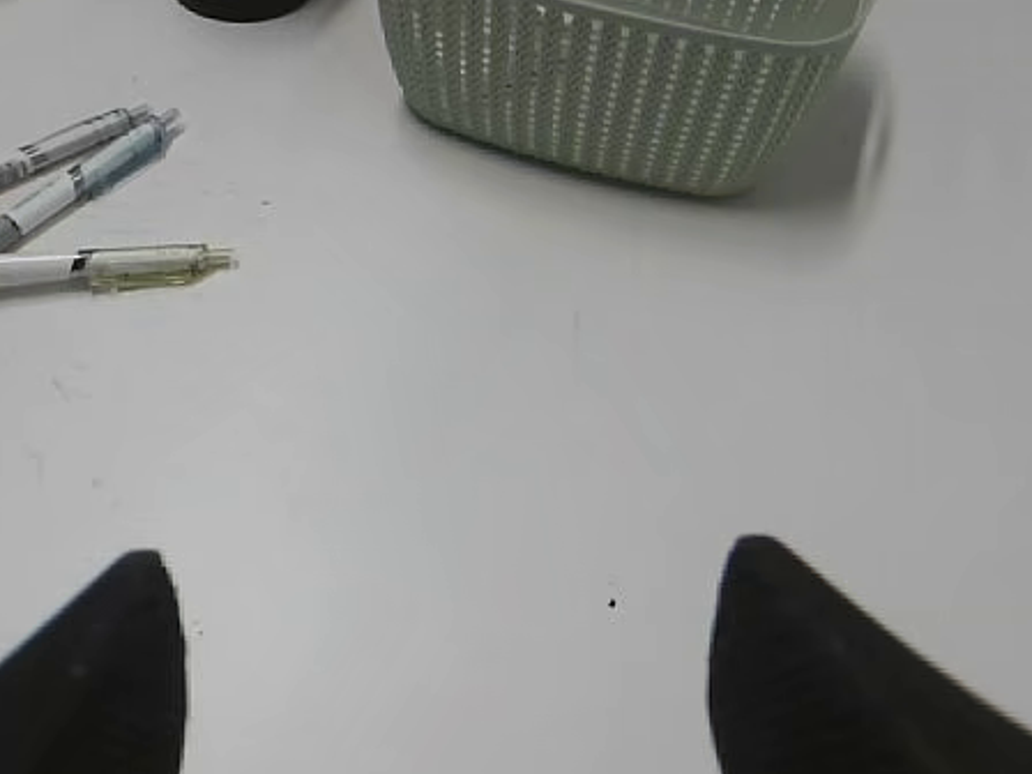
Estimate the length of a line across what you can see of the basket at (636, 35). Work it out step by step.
Physical span ≈ 18.8 cm
Edges: (388, 41), (853, 41)
Span in pixels = 853 - 388 = 465 px
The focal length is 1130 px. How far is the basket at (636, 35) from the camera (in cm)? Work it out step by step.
Depth = focal length × physical span / span in pixels = 1130 × 18.8 / 465 = 45.7 cm
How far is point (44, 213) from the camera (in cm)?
46.1
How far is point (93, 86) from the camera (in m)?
0.520
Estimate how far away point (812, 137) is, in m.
0.524
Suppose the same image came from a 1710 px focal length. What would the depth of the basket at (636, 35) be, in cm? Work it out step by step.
Depth = focal length × physical span / span in pixels = 1710 × 18.8 / 465 = 69.1 cm
